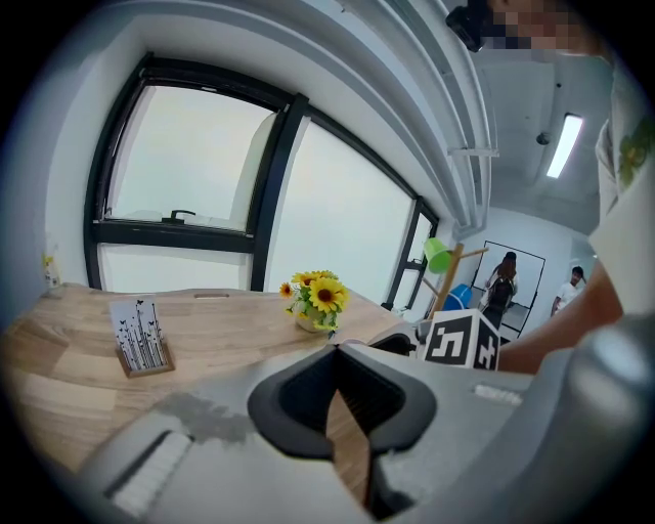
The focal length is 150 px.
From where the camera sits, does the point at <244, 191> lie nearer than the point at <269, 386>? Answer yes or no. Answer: no
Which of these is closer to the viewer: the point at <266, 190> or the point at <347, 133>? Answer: the point at <266, 190>
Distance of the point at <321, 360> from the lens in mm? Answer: 89mm
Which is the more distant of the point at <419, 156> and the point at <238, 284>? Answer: the point at <419, 156>
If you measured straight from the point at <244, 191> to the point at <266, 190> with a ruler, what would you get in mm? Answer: 138mm
